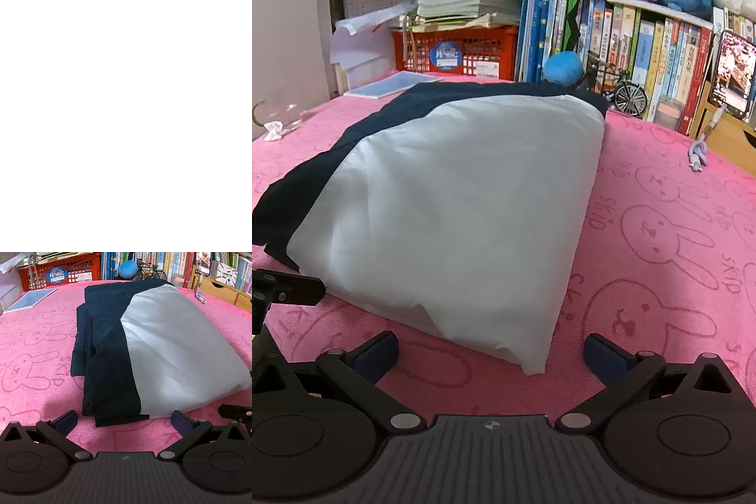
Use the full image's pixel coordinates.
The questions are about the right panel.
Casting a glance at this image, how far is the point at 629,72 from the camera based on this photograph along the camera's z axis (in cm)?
43.7

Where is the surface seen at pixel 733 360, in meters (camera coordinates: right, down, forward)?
(0.161, 0.072, 0.145)

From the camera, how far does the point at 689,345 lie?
0.509 ft

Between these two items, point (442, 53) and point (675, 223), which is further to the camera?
point (442, 53)

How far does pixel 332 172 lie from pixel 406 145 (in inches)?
2.46

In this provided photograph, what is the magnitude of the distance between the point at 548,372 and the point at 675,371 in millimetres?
78

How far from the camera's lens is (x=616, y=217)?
9.34 inches

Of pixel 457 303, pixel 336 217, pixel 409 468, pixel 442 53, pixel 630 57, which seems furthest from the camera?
pixel 442 53

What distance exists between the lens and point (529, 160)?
19.9cm

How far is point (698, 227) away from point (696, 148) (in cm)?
20.9

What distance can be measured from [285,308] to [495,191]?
0.163 meters

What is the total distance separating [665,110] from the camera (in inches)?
16.24

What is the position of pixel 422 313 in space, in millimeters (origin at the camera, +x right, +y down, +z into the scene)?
(-40, 30, 137)

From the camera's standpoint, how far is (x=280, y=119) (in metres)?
0.379

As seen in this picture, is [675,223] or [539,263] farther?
[675,223]

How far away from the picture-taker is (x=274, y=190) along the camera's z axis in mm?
170

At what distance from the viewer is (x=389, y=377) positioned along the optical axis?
135 millimetres

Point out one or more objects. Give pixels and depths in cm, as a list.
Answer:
- garment (455, 216): 16.6 cm
